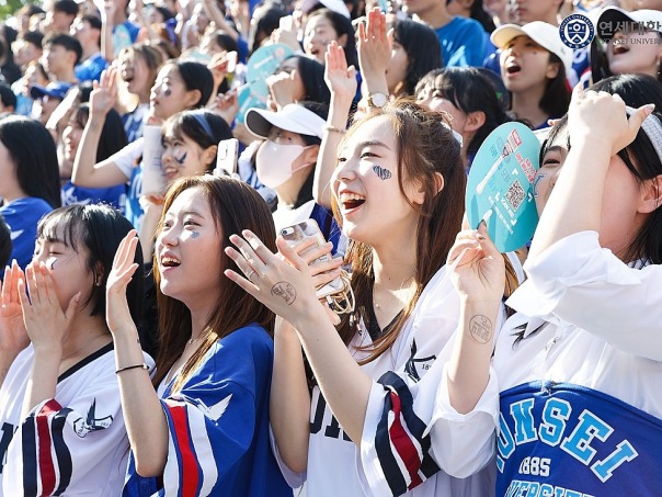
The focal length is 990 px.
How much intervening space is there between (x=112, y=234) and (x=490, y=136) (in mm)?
1517

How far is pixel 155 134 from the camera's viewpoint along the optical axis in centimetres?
487

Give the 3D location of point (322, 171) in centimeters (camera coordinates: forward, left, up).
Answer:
(374, 3, 29)

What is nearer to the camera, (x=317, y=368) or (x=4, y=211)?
(x=317, y=368)

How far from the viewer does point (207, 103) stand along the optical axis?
19.8 feet

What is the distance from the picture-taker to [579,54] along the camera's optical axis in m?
5.17

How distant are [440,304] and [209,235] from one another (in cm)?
76

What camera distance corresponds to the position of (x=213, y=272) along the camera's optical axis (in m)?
2.86

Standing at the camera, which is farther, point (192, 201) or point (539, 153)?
point (192, 201)

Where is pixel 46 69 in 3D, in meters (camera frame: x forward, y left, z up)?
(9.37, 2.69, 1.69)

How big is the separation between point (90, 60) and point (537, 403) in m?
8.24

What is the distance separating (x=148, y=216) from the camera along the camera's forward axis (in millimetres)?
4616

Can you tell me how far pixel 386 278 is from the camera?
107 inches

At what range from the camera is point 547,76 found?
472cm

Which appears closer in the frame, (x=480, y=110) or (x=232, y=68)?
(x=480, y=110)

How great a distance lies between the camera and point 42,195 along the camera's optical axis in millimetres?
4914

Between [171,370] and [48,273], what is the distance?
1.63 ft

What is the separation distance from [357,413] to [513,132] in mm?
751

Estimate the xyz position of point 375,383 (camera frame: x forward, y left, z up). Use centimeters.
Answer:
(230, -10, -31)

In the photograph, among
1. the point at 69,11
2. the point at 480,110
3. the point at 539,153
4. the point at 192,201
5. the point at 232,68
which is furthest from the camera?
the point at 69,11

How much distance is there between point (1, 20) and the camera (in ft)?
74.2

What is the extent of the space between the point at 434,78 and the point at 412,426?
235 centimetres

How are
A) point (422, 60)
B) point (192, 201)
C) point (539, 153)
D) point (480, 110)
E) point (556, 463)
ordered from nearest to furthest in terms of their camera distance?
point (556, 463)
point (539, 153)
point (192, 201)
point (480, 110)
point (422, 60)
